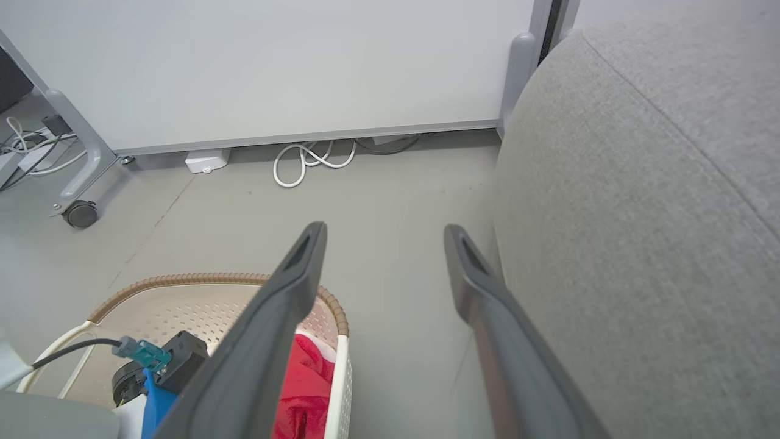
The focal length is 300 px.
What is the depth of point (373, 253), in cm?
52.5
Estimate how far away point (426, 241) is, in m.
0.53
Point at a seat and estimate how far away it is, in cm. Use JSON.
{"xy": [640, 214], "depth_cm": 14.0}
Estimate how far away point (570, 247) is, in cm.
18.6
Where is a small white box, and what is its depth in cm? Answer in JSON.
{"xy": [207, 160], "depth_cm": 72.7}
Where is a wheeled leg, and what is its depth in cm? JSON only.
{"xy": [80, 214], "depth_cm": 62.9}
